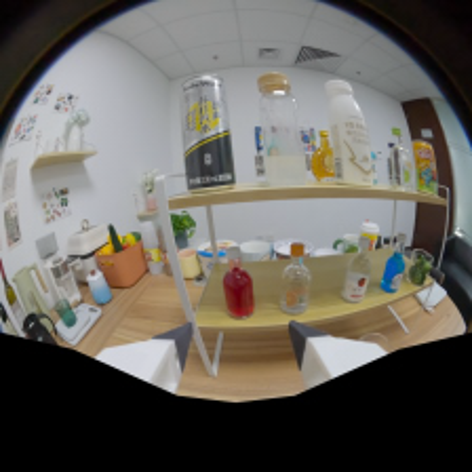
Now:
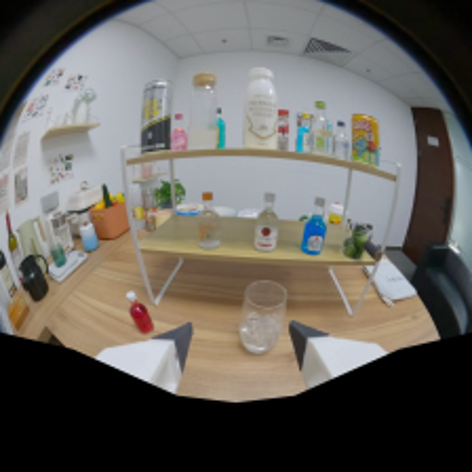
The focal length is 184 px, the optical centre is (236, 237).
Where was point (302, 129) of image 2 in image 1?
hidden
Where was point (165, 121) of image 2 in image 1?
[224, 138]
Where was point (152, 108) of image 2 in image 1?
[206, 115]
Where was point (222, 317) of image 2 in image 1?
[298, 374]
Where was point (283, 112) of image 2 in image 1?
hidden
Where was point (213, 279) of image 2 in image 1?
[270, 331]
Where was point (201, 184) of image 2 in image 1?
hidden
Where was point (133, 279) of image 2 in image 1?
hidden
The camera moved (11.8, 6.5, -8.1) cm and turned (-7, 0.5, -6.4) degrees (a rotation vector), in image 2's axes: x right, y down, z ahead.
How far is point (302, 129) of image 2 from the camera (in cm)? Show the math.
Match in image 1: hidden, so can't triangulate
Estimated depth ~ 30.9 cm
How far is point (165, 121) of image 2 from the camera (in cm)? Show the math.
Match in image 1: (224, 138)
Lens distortion: too large to triangulate
Estimated depth ~ 24.4 cm
